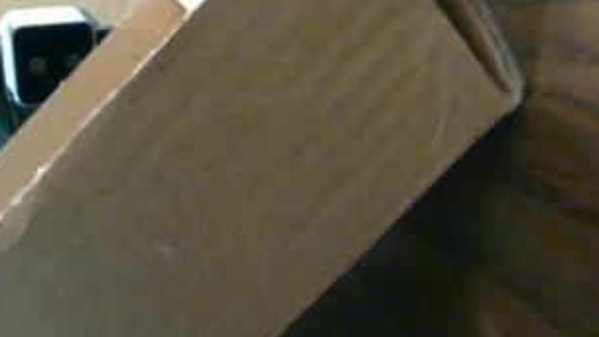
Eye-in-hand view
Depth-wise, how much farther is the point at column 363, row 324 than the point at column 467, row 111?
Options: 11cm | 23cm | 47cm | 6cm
6cm
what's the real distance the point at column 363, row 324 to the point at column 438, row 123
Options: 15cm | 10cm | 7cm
7cm
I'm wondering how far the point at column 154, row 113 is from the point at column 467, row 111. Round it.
4cm
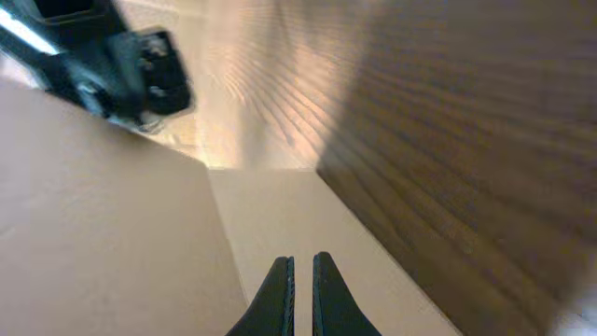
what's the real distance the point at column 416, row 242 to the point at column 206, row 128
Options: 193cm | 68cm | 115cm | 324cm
68cm
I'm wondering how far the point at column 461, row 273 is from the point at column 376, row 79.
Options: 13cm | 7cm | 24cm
13cm
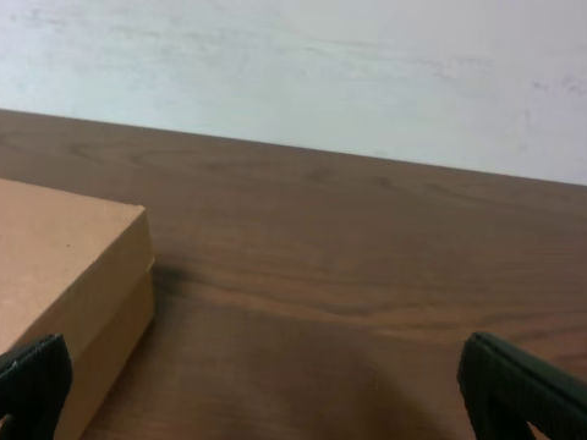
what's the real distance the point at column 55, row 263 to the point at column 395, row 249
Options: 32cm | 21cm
32cm
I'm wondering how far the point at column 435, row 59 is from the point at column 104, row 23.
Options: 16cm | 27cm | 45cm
45cm
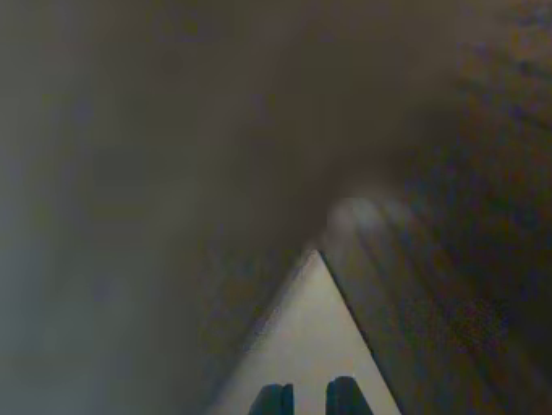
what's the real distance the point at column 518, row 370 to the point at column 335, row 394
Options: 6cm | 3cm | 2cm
3cm
